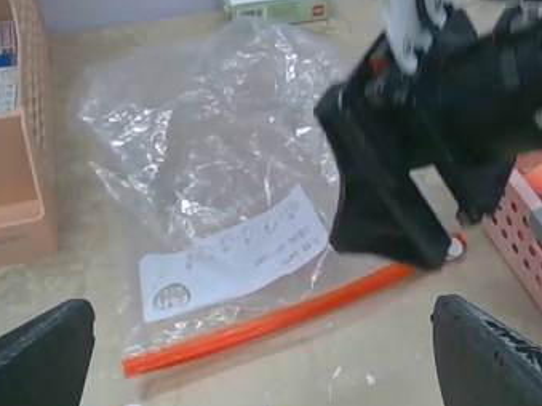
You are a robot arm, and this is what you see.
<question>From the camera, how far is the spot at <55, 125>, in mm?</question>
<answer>578 millimeters</answer>
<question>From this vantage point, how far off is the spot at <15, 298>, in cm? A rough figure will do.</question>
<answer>45 centimeters</answer>
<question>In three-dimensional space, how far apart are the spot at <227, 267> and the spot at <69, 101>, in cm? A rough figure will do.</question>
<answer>26 centimeters</answer>
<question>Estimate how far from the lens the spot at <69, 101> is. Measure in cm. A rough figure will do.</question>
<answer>60 centimeters</answer>
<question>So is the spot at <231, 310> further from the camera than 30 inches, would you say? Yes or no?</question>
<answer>no</answer>
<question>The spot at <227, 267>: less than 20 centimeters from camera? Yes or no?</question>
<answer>no</answer>
